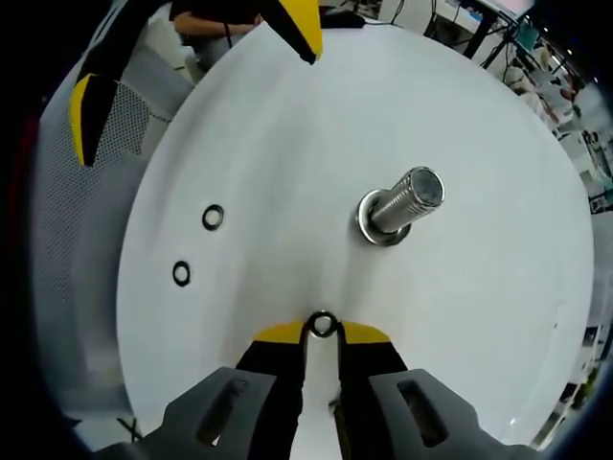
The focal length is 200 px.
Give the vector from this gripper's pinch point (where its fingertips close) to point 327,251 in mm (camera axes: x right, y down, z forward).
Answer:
(5, -51, 6)

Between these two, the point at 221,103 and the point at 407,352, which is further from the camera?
the point at 221,103

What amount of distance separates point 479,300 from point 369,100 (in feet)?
0.672

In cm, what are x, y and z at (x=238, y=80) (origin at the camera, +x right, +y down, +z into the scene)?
(-8.1, -16.7, 16.2)

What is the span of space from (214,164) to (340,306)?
143 millimetres

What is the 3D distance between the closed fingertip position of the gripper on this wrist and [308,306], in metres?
0.017

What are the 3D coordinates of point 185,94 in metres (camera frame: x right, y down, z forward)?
(-0.153, -0.168, 0.163)

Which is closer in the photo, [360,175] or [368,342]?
[368,342]

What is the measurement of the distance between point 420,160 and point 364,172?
0.174 ft

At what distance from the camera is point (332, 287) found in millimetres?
128

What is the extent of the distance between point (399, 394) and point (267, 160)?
0.157m

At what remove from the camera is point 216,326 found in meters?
0.123

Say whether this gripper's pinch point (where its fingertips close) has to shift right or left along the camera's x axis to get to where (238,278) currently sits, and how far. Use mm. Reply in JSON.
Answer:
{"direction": "left", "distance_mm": 54}

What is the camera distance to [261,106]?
6.01 inches

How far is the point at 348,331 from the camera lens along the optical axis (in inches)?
3.68

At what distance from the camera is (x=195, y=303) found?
0.411ft

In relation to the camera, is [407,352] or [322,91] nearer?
[407,352]

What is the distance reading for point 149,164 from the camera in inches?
5.74

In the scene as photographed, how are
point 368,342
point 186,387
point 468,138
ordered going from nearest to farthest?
point 368,342 → point 186,387 → point 468,138

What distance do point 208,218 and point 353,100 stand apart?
16.1 cm

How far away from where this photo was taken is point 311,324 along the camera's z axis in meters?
0.123

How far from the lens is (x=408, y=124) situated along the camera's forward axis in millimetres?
150

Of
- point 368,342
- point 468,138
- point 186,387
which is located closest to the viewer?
point 368,342

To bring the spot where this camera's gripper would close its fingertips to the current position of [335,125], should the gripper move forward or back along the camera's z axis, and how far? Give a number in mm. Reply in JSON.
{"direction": "forward", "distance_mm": 23}

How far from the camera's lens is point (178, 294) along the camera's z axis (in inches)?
4.97

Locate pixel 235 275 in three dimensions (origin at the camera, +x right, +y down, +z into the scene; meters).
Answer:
(-0.053, 0.027, 0.129)

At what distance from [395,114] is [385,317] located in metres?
0.171
